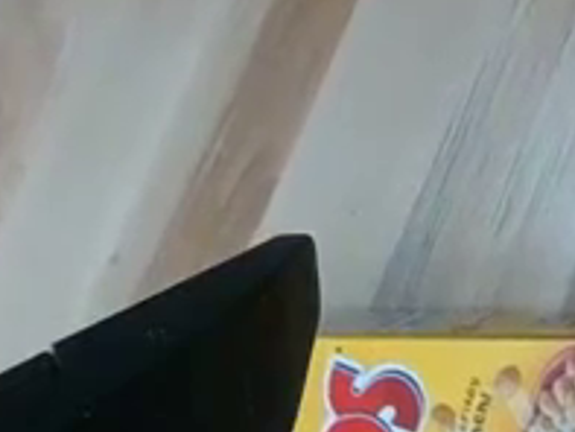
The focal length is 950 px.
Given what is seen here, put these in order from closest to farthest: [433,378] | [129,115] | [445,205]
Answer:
[433,378]
[445,205]
[129,115]

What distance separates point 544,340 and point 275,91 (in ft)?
0.407

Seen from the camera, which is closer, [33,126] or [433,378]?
[433,378]

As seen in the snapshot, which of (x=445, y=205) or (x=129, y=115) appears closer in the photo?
(x=445, y=205)

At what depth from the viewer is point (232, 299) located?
3.79 inches

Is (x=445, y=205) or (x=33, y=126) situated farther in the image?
(x=33, y=126)

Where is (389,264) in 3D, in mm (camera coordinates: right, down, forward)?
(30, 14, 280)

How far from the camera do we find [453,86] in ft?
0.900

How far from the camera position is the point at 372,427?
0.236m

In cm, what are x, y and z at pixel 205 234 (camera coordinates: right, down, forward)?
(-2.3, 0.5, 30.8)

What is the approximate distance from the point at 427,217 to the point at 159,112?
9.7 centimetres

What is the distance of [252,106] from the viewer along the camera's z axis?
0.998ft

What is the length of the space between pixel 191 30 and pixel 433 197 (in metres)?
0.099

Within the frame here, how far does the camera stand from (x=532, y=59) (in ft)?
0.864

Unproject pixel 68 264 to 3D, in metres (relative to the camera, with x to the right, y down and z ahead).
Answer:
(-0.065, 0.014, 0.329)

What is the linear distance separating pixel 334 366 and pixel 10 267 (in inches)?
5.48

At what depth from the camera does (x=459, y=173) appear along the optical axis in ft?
0.892

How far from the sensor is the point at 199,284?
10.1cm

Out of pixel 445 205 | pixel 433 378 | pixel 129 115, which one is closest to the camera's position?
pixel 433 378

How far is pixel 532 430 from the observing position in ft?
0.711

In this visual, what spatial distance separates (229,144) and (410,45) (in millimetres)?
65

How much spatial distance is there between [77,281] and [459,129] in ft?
0.432

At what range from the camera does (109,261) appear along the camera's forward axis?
32.3 cm
